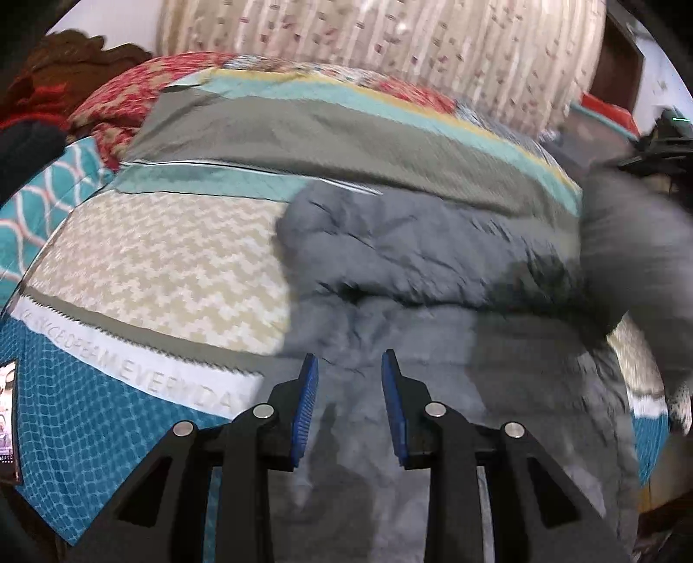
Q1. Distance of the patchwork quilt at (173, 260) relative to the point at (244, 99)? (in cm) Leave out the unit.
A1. 46

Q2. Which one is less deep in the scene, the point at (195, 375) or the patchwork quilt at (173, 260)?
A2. point at (195, 375)

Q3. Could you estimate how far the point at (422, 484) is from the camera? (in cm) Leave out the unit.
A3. 16

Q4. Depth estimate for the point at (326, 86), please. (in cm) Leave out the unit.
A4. 49

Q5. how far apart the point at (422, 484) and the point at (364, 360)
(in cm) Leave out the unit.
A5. 12

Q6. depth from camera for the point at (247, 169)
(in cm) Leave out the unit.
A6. 44

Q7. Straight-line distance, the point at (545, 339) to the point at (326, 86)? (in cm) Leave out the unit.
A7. 67

